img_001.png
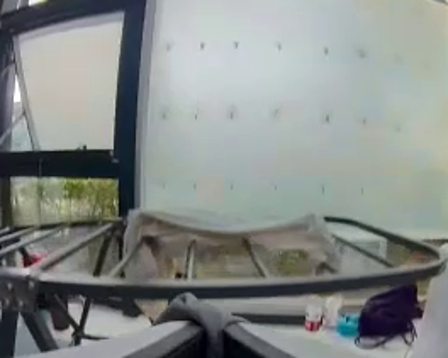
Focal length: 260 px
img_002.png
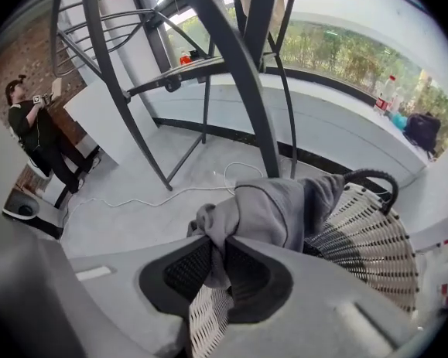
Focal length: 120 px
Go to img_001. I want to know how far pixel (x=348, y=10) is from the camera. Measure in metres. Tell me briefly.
In camera coordinates, pixel (x=348, y=10) has a depth of 1.05 m.
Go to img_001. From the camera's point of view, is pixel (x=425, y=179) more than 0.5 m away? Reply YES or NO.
YES
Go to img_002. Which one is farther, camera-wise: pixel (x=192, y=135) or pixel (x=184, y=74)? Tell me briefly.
As for pixel (x=192, y=135) and pixel (x=184, y=74), the farther away is pixel (x=192, y=135).
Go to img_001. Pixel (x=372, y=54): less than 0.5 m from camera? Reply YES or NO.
NO
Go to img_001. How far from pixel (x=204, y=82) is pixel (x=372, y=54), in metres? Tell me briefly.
The vector from pixel (x=372, y=54) to pixel (x=204, y=82) has a length of 0.78 m.
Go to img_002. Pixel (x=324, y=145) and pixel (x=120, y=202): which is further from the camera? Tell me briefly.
Of pixel (x=324, y=145) and pixel (x=120, y=202), the one sitting further away is pixel (x=120, y=202).
